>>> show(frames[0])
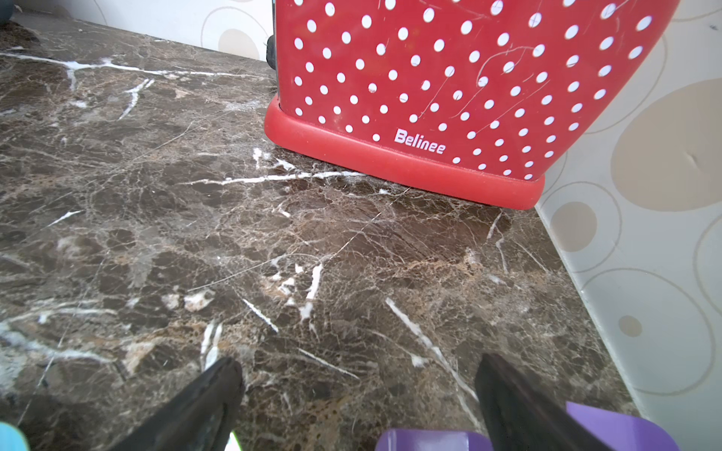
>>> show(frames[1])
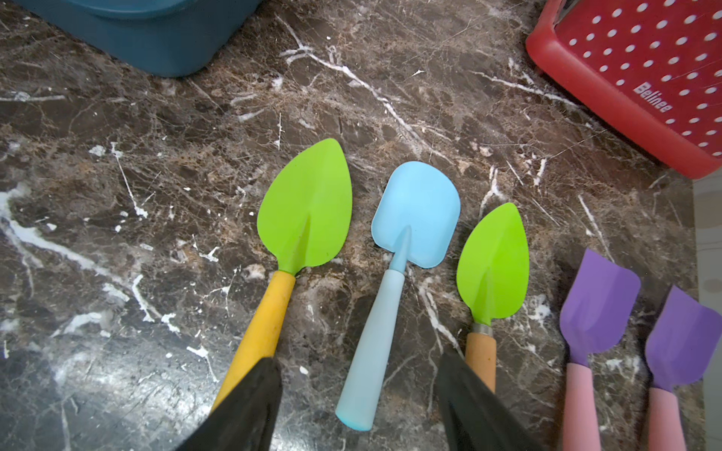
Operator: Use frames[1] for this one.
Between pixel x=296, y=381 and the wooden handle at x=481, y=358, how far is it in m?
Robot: Measured point to point, the wooden handle at x=481, y=358 and pixel x=296, y=381 are 0.144 m apart.
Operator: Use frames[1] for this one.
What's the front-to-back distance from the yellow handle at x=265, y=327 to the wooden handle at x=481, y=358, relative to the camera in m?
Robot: Compared with the yellow handle at x=265, y=327, the wooden handle at x=481, y=358 is farther from the lens by 0.031 m.
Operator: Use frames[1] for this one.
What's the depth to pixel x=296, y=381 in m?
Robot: The distance from the camera to pixel x=296, y=381 comes out to 0.186 m.
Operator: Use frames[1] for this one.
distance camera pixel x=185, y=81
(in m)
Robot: Looking through the camera, pixel x=185, y=81 is about 0.219 m away.
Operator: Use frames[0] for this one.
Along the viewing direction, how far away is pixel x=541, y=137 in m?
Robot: The range from the camera to pixel x=541, y=137 is 0.198 m.
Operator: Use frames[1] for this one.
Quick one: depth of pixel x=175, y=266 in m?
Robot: The camera sees pixel x=175, y=266 at a depth of 0.185 m.
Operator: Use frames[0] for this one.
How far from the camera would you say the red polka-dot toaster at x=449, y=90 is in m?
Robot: Along the camera's viewing axis, the red polka-dot toaster at x=449, y=90 is 0.180 m out.
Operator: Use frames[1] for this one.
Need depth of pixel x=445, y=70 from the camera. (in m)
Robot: Measured from the camera, pixel x=445, y=70 is 0.291 m away.
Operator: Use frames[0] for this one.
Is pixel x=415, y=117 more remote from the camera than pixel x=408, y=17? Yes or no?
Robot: Yes.
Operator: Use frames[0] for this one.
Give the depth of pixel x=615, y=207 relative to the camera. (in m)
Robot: The z-distance from the camera to pixel x=615, y=207 is 0.267 m.
